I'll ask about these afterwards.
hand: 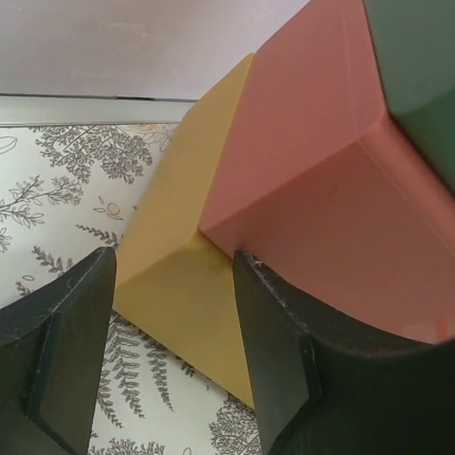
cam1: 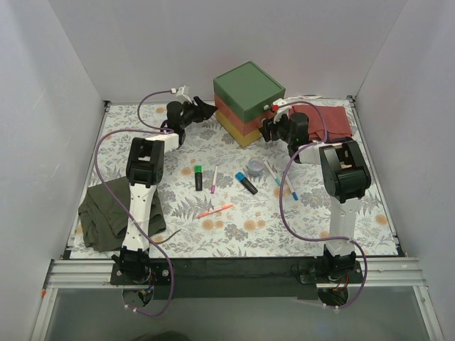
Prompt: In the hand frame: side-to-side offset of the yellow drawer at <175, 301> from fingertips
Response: 1mm to the right

